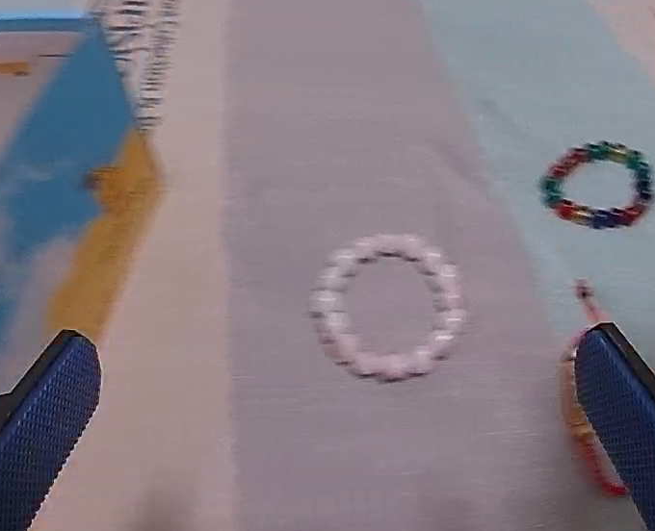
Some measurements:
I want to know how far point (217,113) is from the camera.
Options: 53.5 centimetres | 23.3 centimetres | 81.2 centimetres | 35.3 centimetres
35.3 centimetres
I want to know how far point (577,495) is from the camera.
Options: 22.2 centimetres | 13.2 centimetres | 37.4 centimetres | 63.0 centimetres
22.2 centimetres
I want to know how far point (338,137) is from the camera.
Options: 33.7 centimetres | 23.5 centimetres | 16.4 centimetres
33.7 centimetres
